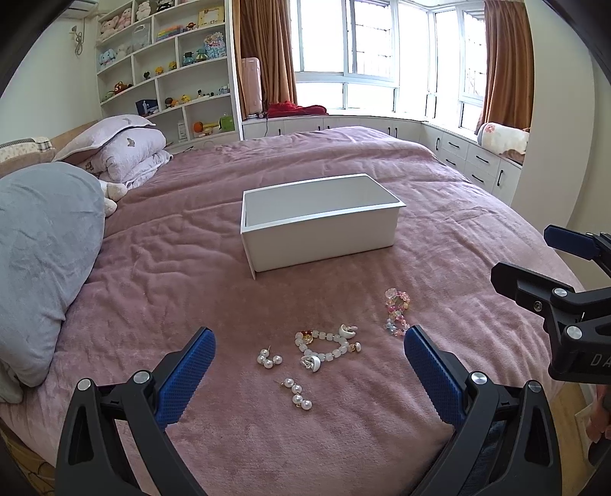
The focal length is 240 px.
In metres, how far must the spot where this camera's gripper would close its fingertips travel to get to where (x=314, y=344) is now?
0.19

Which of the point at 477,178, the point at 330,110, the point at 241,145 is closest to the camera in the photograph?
the point at 241,145

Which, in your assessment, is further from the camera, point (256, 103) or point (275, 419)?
point (256, 103)

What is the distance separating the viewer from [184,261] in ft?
1.58

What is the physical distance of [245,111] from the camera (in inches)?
68.13

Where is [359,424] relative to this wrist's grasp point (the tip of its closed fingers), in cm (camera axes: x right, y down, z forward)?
(5.4, 13.3, 6.8)

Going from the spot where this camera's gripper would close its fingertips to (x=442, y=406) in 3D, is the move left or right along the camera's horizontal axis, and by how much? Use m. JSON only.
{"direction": "right", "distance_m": 0.051}

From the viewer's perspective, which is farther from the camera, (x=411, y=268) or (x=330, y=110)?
(x=330, y=110)

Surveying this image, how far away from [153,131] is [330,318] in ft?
4.91

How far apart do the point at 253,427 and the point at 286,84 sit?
2.51 m

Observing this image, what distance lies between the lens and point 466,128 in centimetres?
188.2

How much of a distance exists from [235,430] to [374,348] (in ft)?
0.65

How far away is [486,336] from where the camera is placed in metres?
0.26

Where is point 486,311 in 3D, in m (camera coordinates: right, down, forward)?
(0.298, 0.079, 0.304)

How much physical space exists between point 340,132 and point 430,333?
1.34 m

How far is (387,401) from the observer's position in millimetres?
216

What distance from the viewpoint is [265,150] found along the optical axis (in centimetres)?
111.6

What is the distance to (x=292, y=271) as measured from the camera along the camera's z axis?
16.39 inches

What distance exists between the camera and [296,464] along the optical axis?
0.17 metres

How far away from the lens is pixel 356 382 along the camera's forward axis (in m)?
0.24

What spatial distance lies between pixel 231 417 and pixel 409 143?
1178mm

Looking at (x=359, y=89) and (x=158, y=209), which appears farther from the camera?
(x=359, y=89)

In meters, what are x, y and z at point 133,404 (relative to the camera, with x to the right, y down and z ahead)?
(-0.054, 0.044, 0.048)

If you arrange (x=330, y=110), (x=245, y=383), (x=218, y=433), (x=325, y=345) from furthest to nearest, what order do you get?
(x=330, y=110) → (x=325, y=345) → (x=245, y=383) → (x=218, y=433)

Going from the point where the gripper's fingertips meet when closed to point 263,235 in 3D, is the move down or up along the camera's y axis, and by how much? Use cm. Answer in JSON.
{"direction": "up", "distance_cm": 8.0}

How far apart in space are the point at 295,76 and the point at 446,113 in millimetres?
1868

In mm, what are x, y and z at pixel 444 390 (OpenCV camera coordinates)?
(51, 47, 67)
